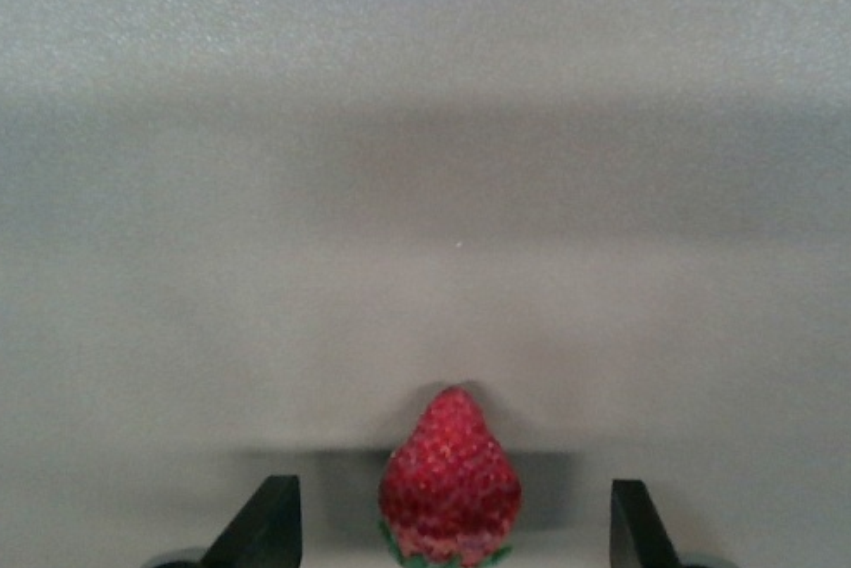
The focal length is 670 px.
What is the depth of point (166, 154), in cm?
13.7
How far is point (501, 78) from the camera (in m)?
0.14
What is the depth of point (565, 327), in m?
0.15
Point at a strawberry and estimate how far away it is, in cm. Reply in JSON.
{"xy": [449, 496], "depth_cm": 13.7}
